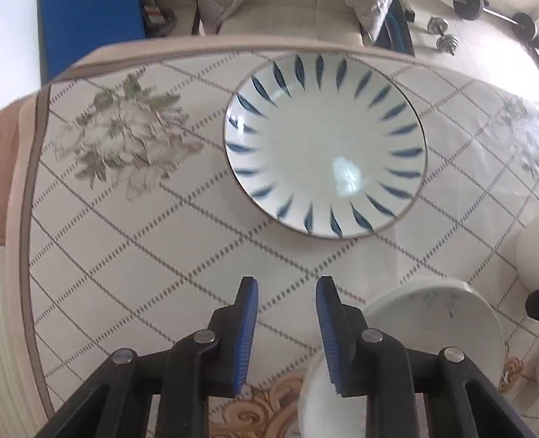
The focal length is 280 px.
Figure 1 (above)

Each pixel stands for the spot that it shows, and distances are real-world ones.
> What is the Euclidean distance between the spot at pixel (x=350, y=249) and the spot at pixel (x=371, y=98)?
Best guess: 0.149m.
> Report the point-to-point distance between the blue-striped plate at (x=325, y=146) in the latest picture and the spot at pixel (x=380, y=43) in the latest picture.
They're about 1.110m apart.
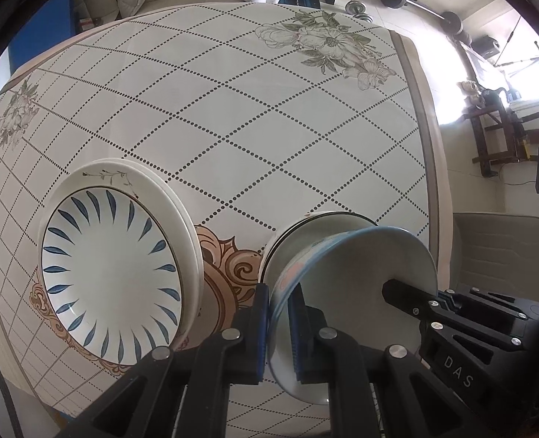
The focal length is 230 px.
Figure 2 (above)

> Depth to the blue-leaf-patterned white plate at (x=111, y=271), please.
Looks like 0.183m.
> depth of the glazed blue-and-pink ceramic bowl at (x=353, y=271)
0.156m or so.
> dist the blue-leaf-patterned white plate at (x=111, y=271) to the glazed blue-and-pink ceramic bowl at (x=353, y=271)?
roughly 0.221m
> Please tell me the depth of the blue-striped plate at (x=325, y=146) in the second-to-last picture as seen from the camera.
About 0.237m from the camera.
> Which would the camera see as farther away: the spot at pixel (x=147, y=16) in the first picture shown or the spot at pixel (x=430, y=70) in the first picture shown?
The more distant is the spot at pixel (x=147, y=16) in the first picture shown.
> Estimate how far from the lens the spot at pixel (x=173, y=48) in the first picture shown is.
Roughly 0.259m.
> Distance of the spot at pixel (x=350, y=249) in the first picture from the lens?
The spot at pixel (x=350, y=249) in the first picture sits about 0.224m away.
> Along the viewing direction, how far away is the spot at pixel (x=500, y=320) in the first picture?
Somewhere near 0.209m.
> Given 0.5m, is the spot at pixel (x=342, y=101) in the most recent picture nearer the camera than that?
yes
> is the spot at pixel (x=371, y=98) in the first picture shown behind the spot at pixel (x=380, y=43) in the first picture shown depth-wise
no
